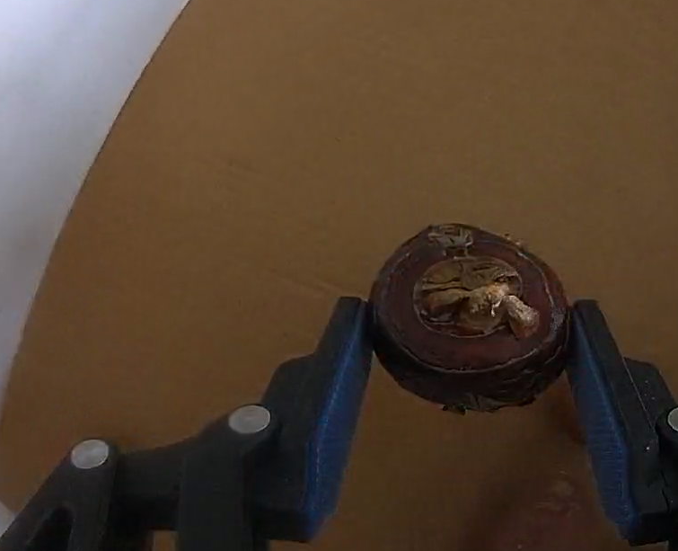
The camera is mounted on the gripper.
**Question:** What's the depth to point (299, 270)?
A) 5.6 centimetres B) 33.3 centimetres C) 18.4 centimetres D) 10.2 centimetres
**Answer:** C

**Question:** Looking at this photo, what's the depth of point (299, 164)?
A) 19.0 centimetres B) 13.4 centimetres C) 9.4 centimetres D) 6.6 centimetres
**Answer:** A

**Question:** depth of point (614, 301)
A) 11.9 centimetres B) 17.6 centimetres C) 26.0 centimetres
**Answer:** B

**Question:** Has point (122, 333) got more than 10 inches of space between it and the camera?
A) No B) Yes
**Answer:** A

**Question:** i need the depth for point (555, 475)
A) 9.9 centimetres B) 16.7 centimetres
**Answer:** B

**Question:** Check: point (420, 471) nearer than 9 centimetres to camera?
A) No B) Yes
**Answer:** A

